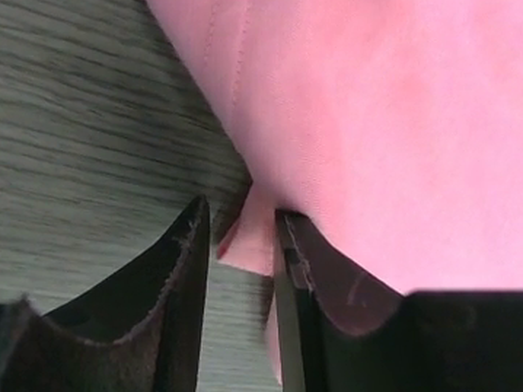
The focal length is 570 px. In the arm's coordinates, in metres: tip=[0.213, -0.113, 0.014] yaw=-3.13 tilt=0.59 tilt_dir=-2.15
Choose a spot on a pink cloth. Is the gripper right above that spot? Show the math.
Pink cloth: pixel (437, 6)
Spot straight below the gripper: (236, 204)
Offset right in the image: about 0.057 m
Offset up in the image: about 0.050 m
Image right, in the arm's axes = (cos(yaw), sin(yaw)) = (cos(-3.13), sin(-3.13)) = (-1.000, -0.012)
Image up, in the arm's axes = (-sin(yaw), cos(yaw)) = (0.012, -1.000)
Move = offset right * image right + offset up * image up = 0.057 * (-1.000, -0.012) + 0.050 * (0.012, -1.000) = (-0.056, -0.051) m
New position = tip + move = (0.213, -0.113) + (-0.056, -0.051) = (0.157, -0.164) m
Length of the move = sqrt((-0.056)^2 + (-0.051)^2) = 0.076 m
Lined up (within 0.02 m)? 0.076 >= 0.02, so no
